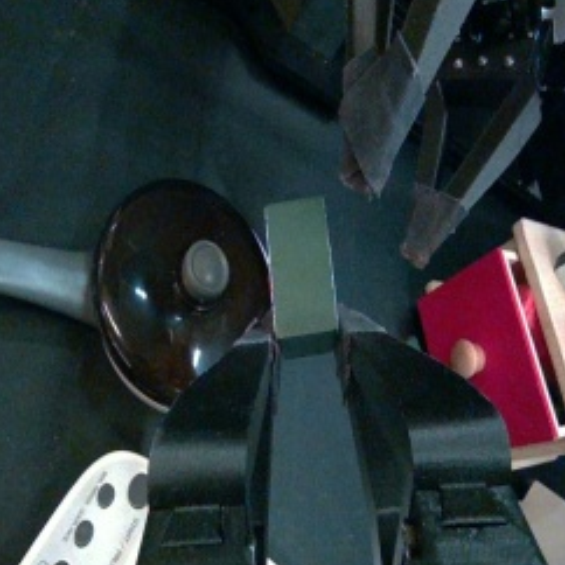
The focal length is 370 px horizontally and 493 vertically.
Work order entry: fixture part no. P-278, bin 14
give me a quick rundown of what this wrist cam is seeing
A black gripper is holding a greenish rectangular block over a dark cloth-like surface. To the left is a pan with a dark glass lid and a grey handle, with a white object with dark spots below it. On the right there's a red drawer with a wooden knob, and another set of gripper fingers shows at the top.
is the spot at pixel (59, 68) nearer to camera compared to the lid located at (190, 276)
No
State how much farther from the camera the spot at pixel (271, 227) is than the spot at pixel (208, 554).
60 mm
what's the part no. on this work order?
The part number is P-278.
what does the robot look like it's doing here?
It looks like it's gripping a block, maybe to move or place it.
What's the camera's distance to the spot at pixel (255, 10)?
359 mm
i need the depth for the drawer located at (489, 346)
291 mm
